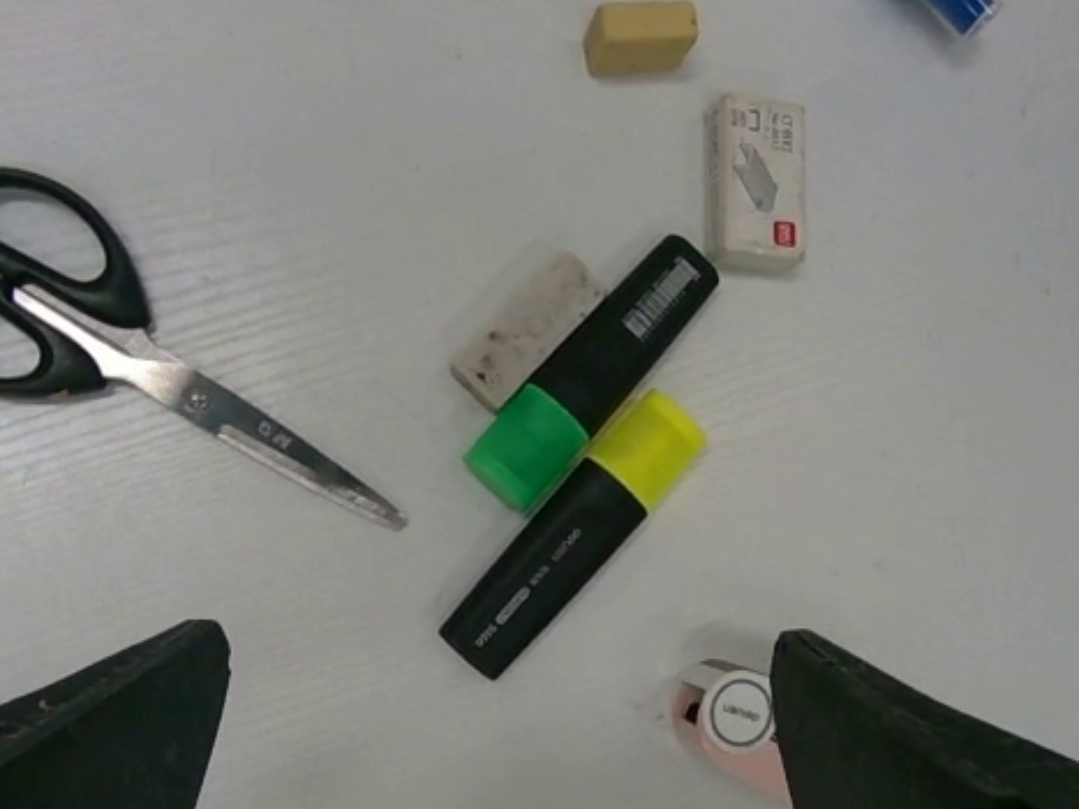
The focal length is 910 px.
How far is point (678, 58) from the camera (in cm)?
29.8
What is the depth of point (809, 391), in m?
0.314
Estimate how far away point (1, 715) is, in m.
0.100
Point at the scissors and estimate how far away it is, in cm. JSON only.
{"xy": [86, 329], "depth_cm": 26.1}
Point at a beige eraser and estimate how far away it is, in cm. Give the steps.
Position in the image: (631, 40)
Endpoints: (585, 39), (696, 39)
Apparent size = 696 − 585 = 111 px
Physical size ≈ 3.6 cm
Depth = focal length × physical size / apparent size = 910 × 3.6 / 111 = 29.5 cm
